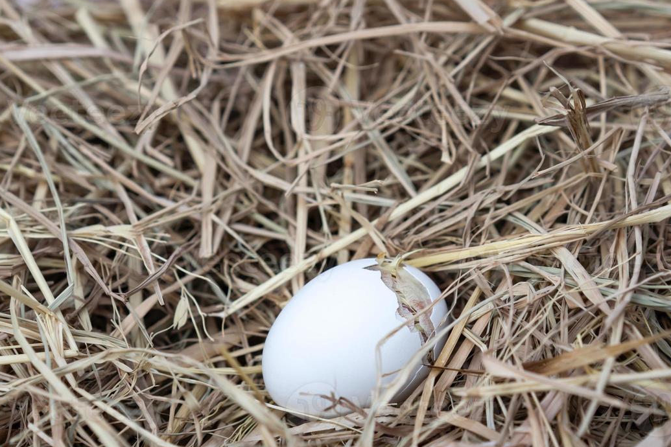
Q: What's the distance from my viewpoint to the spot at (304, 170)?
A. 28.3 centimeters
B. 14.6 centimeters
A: A
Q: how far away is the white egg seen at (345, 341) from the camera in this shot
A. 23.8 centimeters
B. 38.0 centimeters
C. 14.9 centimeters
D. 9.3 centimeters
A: A
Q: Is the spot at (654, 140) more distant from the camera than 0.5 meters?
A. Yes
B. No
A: B
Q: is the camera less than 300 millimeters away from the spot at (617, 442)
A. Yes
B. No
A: A
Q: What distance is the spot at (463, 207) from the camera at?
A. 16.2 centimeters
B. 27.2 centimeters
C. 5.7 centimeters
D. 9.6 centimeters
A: B
